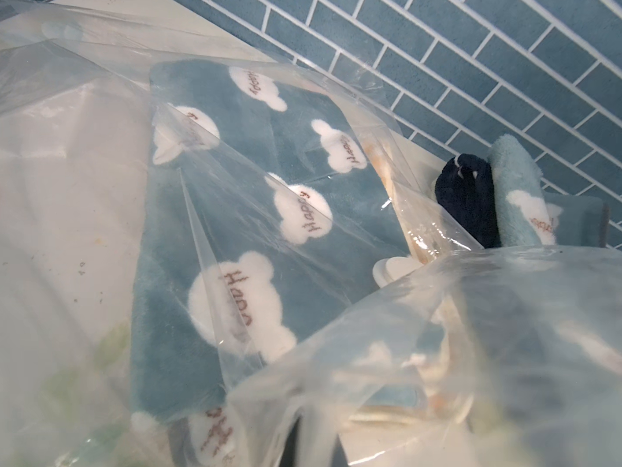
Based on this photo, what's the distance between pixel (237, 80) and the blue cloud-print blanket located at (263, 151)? Best guess: 8.2 cm.
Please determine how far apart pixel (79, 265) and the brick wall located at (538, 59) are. My estimate is 60.4 cm.
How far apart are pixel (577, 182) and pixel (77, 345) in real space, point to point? Estimated: 75.6 cm.
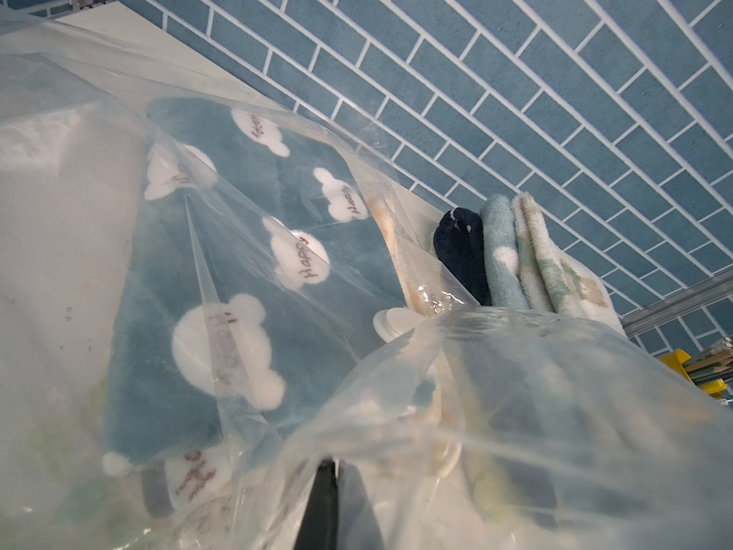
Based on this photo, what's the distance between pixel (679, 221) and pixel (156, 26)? Best guess: 90.7 cm.
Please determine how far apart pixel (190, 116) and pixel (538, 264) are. My estimate is 35.7 cm.
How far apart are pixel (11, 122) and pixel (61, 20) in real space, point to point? Estimated: 21.1 cm.
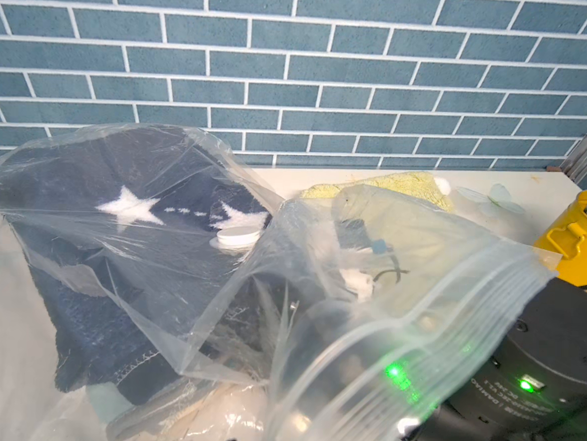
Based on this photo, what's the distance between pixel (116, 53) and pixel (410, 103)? Best guess: 48.2 cm.
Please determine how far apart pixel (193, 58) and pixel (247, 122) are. My estimate is 12.6 cm.
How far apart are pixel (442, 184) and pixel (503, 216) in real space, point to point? Estimated: 13.4 cm.
